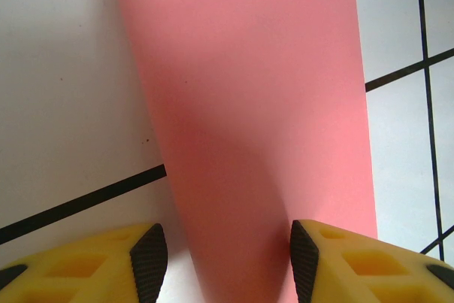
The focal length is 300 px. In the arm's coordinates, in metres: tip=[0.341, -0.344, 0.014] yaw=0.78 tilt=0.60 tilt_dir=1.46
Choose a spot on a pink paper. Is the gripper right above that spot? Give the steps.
Pink paper: at (247, 49)
Where the gripper would land: (219, 228)
Gap right in the image ≈ 0.011 m
Gap up in the image ≈ 0.058 m
Image right, in the arm's axes = (cos(yaw), sin(yaw)) = (cos(0.78), sin(0.78)) = (0.711, 0.703)
Image up, in the arm's axes = (-sin(yaw), cos(yaw)) = (-0.703, 0.711)
Move = gap right × image right + gap up × image up = 0.011 × (0.711, 0.703) + 0.058 × (-0.703, 0.711) = (-0.033, 0.049) m
New position = tip + move = (0.341, -0.344) + (-0.033, 0.049) = (0.308, -0.295) m
Distance to move = √((-0.033)² + 0.049²) = 0.059 m
Lined up (within 0.02 m)? 0.059 ≥ 0.02, so no
